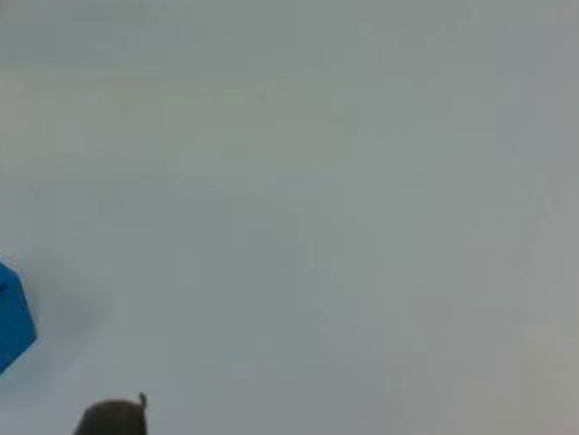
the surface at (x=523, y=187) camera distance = 51 centimetres.
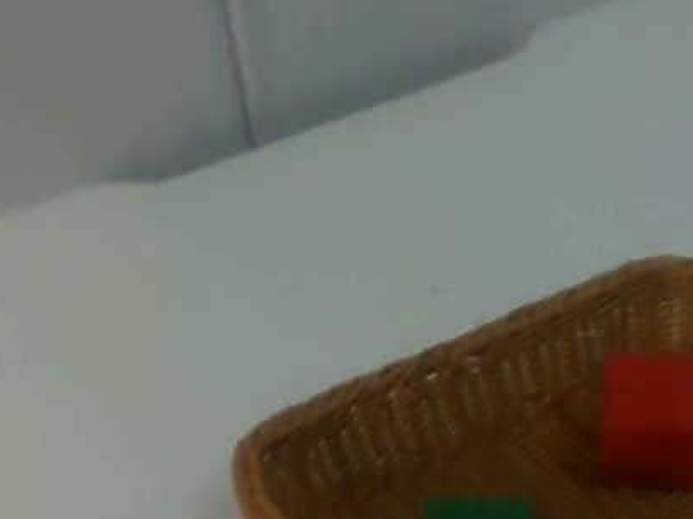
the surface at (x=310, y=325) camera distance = 66 centimetres.
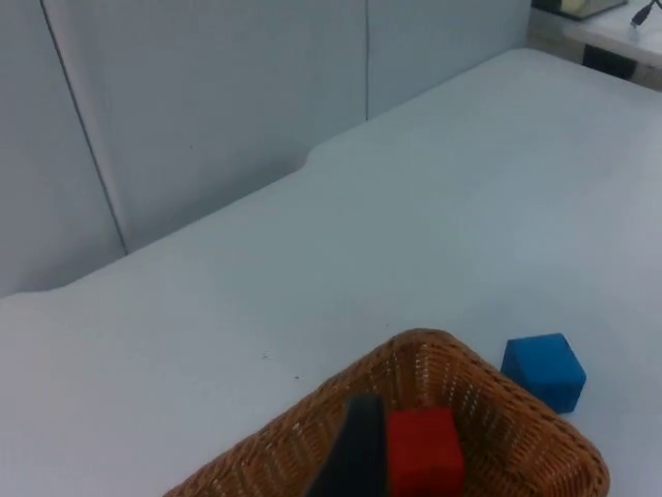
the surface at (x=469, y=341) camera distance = 61 centimetres.
